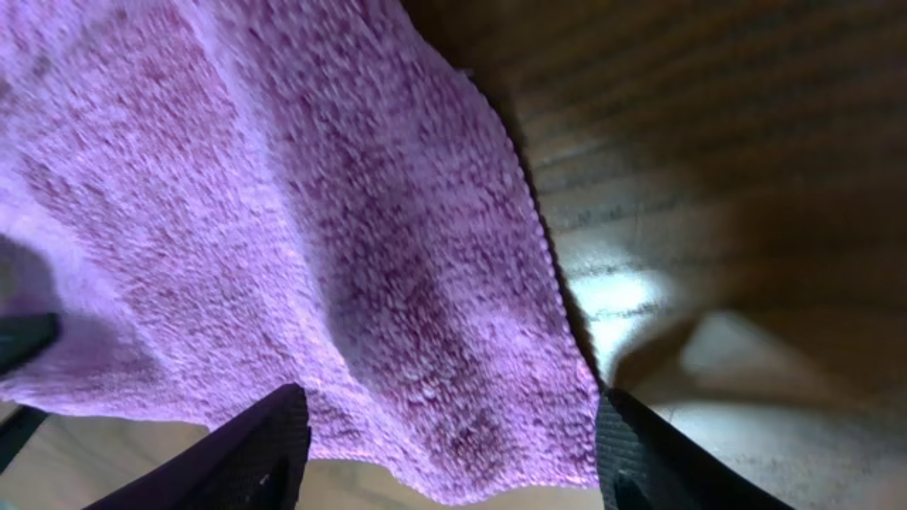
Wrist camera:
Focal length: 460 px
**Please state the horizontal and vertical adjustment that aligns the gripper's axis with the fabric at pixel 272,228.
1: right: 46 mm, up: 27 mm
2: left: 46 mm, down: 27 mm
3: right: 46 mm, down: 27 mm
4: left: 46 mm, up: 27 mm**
4

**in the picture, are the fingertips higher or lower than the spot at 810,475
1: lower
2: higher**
2

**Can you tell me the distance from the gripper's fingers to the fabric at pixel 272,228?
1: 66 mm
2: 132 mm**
1

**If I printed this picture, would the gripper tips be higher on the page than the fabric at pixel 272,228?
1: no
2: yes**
1

